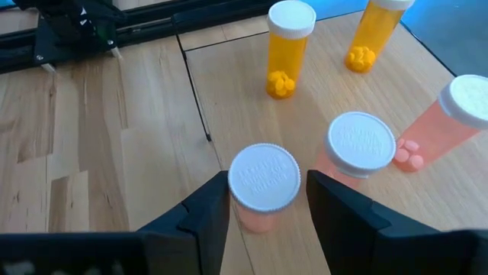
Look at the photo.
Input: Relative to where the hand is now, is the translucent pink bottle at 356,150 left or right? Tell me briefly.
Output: For the translucent pink bottle at 356,150, it's right.
